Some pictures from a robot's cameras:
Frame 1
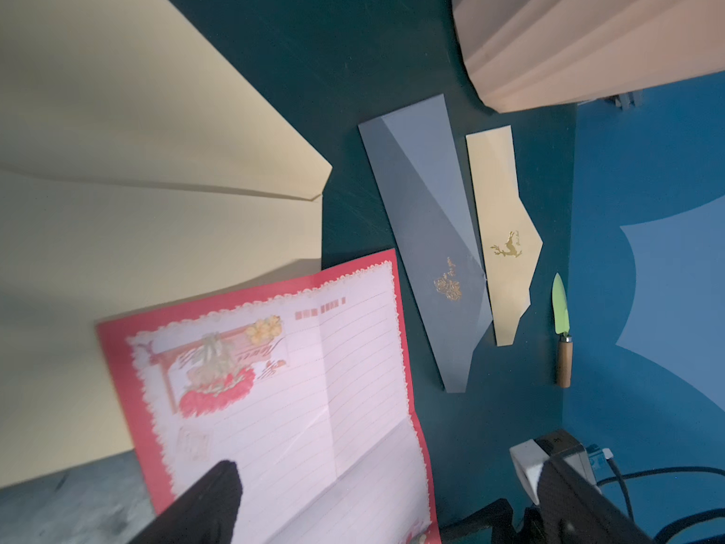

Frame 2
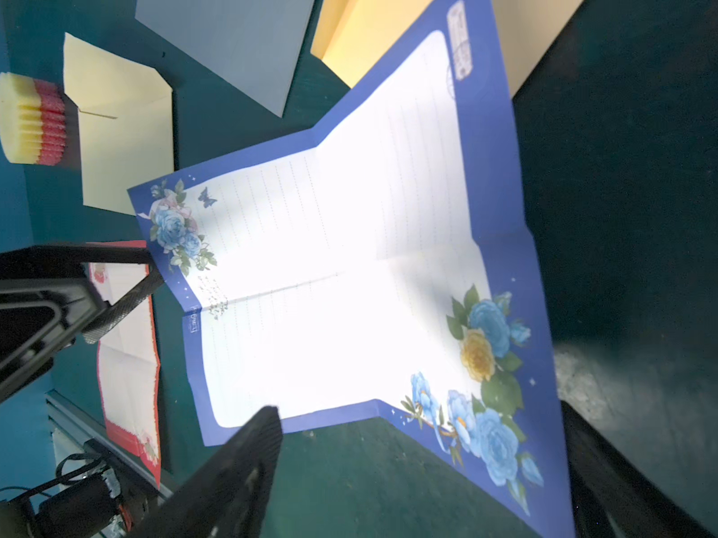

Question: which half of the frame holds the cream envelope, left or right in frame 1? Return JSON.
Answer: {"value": "left"}

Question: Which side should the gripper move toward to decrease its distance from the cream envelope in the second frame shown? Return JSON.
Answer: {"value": "left"}

